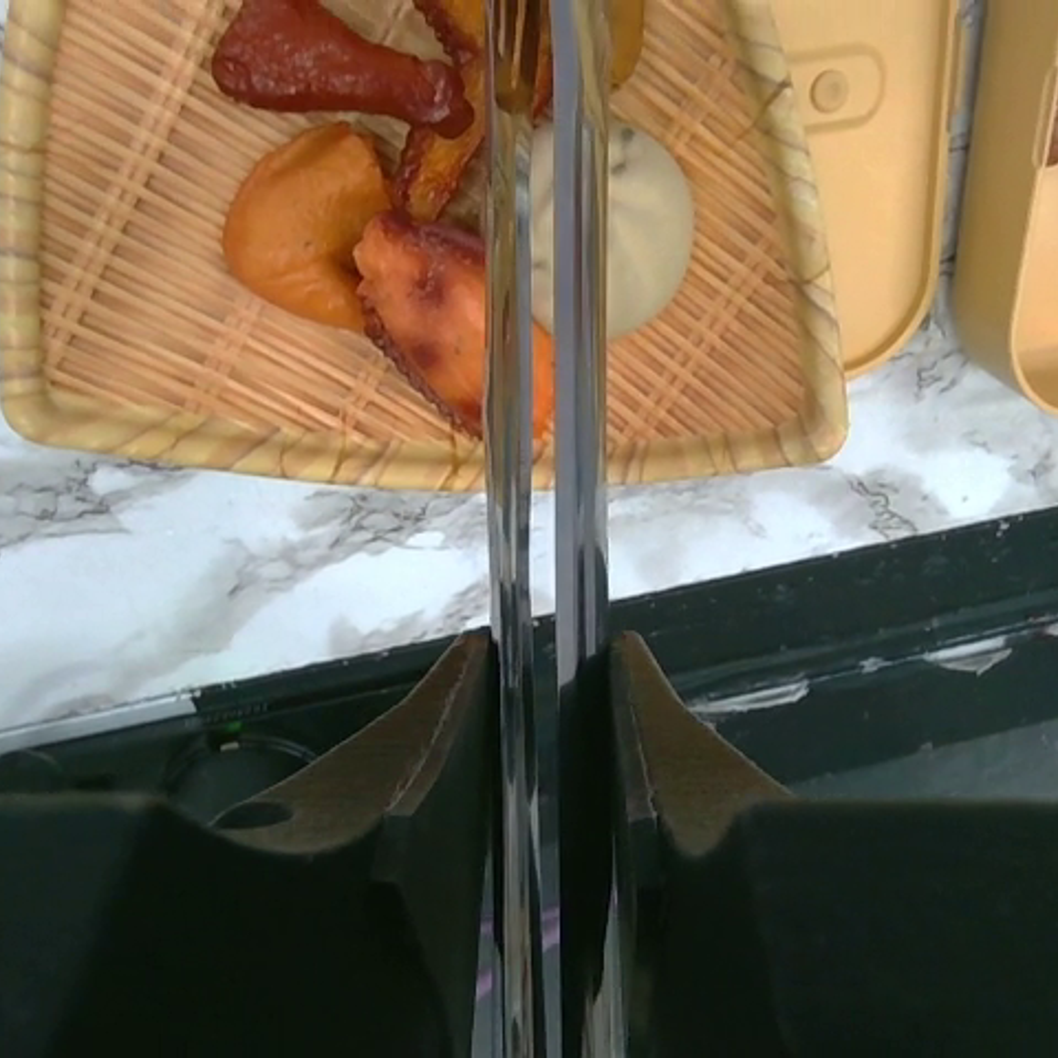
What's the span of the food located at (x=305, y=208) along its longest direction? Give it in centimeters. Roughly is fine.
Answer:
around 5 centimeters
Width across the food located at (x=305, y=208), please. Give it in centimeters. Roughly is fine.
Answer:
It measures about 3 centimeters.
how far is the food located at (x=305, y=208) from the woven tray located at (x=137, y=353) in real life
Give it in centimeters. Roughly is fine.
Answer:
My estimate is 6 centimeters.
